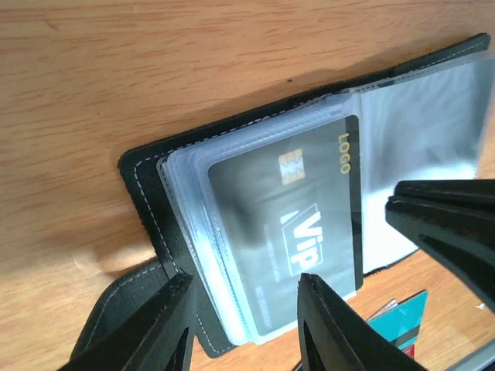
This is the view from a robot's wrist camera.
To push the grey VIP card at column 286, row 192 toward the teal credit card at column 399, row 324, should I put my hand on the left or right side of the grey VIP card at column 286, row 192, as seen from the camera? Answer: left
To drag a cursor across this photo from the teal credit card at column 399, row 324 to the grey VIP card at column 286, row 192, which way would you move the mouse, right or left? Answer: left
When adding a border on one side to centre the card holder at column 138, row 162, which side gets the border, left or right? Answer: left
